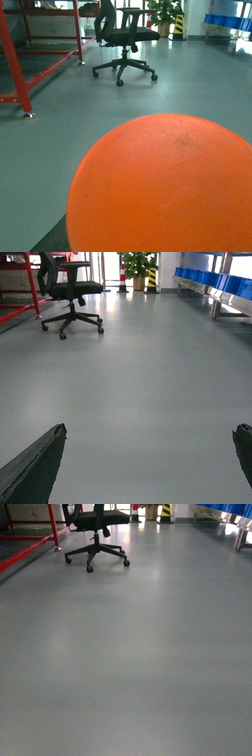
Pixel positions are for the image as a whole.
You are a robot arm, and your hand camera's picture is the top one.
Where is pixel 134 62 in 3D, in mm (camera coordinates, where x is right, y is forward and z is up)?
(86, 2116, 624)

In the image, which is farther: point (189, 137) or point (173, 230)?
point (189, 137)

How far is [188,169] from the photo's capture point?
86mm

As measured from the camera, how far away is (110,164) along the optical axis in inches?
3.58

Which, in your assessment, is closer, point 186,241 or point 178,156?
point 186,241

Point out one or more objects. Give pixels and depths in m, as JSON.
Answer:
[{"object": "capacitor", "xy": [185, 183], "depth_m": 0.081}]

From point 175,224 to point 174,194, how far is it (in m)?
0.011

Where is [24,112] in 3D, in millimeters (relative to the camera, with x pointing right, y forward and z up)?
(-651, 1407, 89)

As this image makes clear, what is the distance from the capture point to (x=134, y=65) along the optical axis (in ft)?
6.945

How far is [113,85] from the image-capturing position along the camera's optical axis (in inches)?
77.43

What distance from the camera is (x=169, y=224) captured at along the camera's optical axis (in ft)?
0.232

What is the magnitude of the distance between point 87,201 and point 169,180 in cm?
3.2

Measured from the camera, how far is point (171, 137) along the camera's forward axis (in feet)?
0.319

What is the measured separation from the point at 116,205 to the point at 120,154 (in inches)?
0.91

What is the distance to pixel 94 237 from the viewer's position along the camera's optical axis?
7.1 centimetres

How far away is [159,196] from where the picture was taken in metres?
0.078

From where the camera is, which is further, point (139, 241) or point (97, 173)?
point (97, 173)
